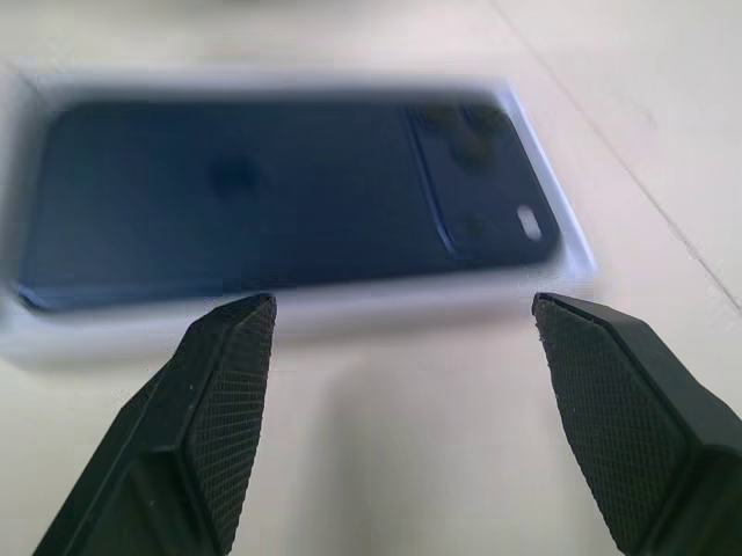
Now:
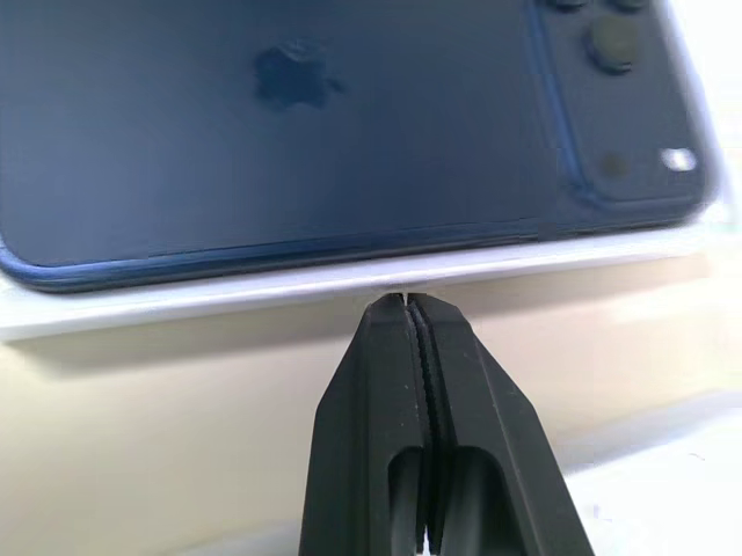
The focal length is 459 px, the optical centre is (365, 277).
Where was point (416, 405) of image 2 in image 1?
on the gripper
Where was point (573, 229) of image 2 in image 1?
moved
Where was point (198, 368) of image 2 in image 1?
out of view
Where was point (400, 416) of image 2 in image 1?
on the gripper
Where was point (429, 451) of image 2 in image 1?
on the gripper
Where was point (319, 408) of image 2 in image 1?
on the gripper
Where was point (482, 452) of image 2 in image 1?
on the gripper
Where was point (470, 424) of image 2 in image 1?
on the gripper
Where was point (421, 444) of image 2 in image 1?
on the gripper
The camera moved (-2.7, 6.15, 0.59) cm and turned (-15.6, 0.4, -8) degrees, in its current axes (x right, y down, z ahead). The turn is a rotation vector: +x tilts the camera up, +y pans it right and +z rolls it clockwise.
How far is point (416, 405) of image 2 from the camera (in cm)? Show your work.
In image 1: it moves with the camera, so can't triangulate
Depth by eye ≈ 6.4 cm
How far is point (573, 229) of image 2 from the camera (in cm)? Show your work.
In image 1: it moved, so can't triangulate
Depth by eye ≈ 11.5 cm
